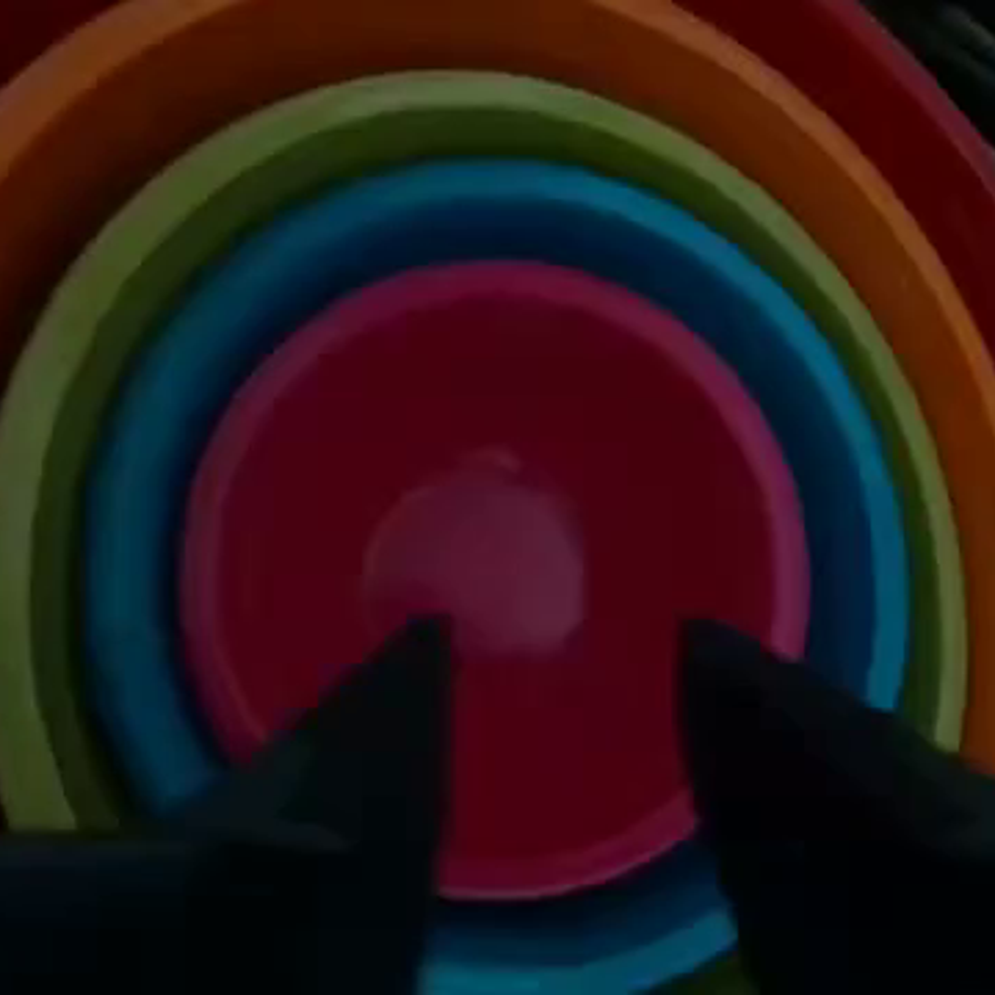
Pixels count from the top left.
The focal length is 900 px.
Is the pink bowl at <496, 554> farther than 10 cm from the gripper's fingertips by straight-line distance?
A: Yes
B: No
B: No
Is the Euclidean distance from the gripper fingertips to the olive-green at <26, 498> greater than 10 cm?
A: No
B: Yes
A: No
